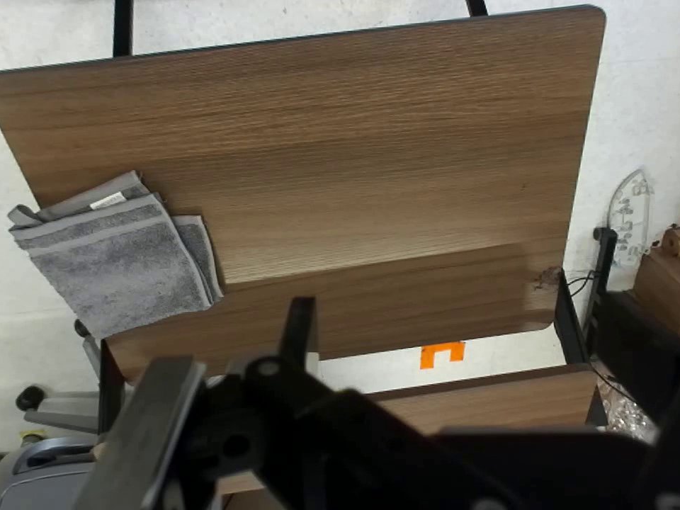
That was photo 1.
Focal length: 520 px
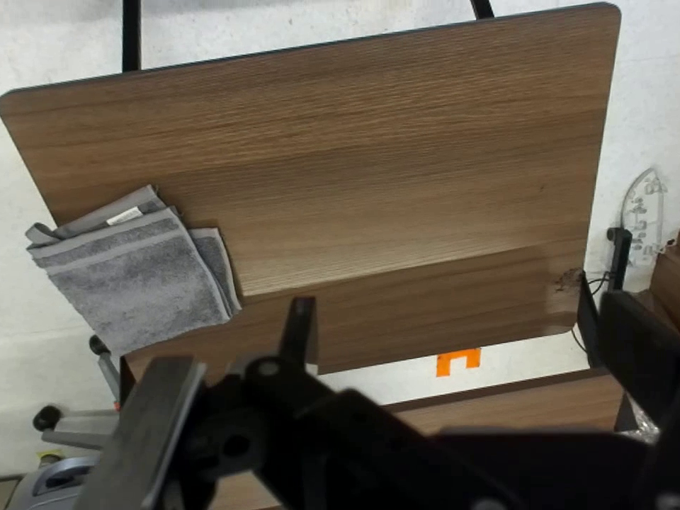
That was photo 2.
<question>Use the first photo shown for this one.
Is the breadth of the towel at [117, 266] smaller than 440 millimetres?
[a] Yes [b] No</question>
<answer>a</answer>
